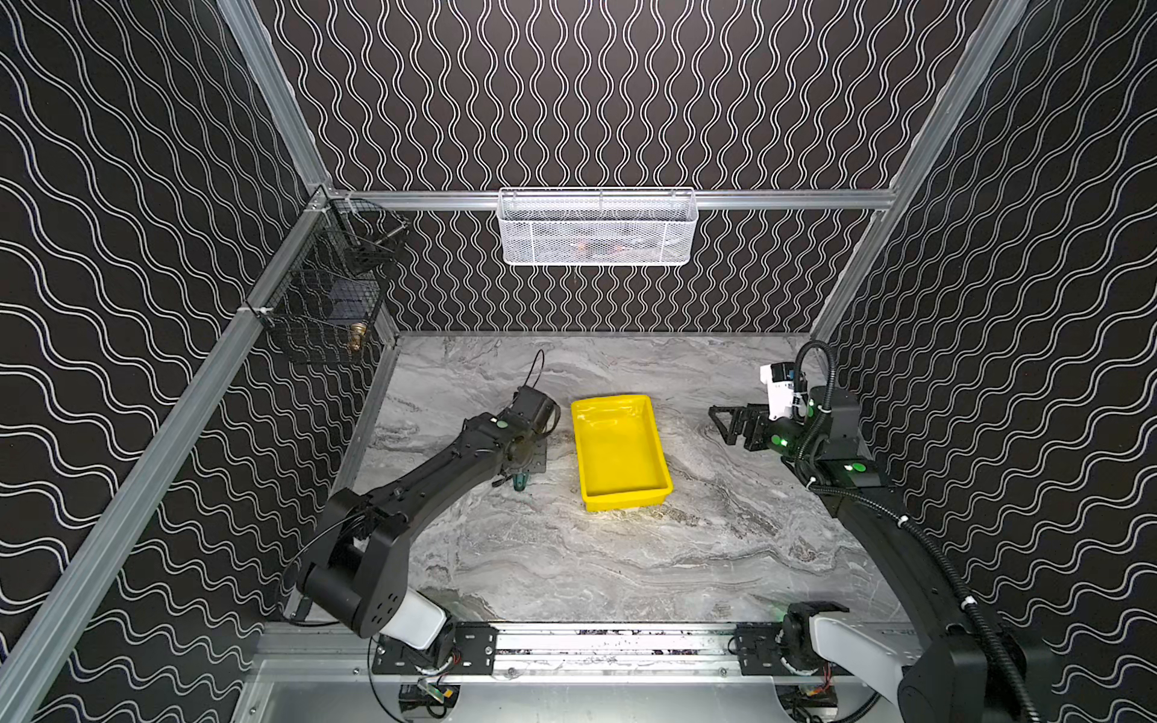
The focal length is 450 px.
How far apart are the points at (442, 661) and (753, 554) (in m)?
0.580
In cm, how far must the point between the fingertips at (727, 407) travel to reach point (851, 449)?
22.8
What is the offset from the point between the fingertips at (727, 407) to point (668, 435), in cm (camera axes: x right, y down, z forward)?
-6.5, 7.7, 21.7
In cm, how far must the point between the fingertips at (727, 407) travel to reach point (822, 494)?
25.3
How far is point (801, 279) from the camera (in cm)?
113.3
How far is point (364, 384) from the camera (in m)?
1.141
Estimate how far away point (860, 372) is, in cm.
108.7
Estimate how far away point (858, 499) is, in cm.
54.5
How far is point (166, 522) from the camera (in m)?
0.590
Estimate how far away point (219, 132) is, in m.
0.687
